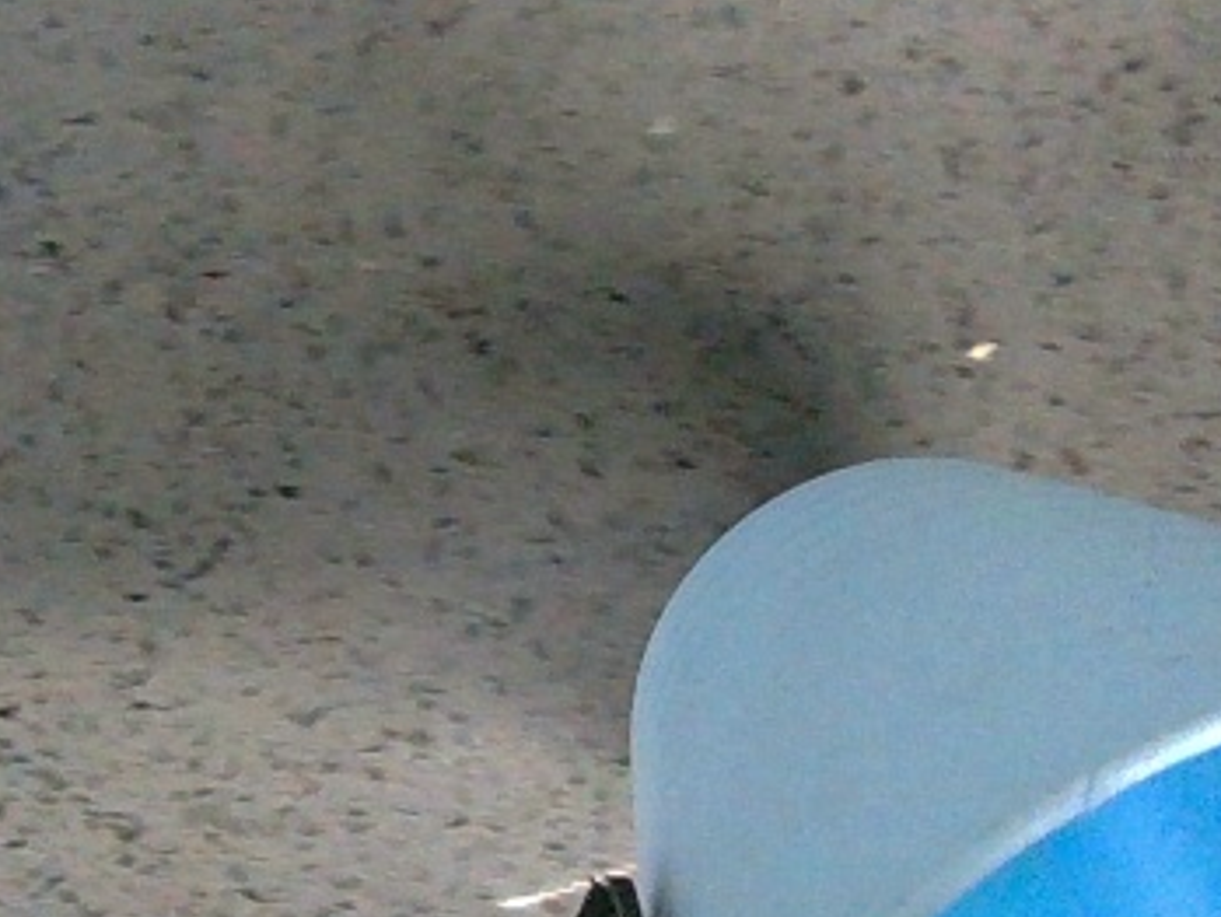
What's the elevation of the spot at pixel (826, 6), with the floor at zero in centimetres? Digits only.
0.0
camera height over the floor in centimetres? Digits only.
17.1
